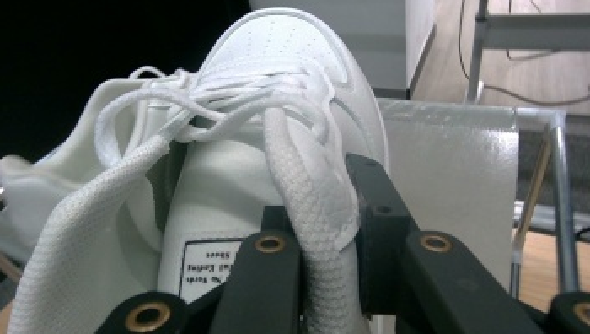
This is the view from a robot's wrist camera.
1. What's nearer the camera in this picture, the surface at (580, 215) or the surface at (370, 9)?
The surface at (580, 215).
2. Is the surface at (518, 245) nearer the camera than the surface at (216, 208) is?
No.
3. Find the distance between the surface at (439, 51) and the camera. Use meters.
2.06 m.
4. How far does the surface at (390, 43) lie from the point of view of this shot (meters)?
1.60 m.
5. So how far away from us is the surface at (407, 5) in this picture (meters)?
1.49 m.
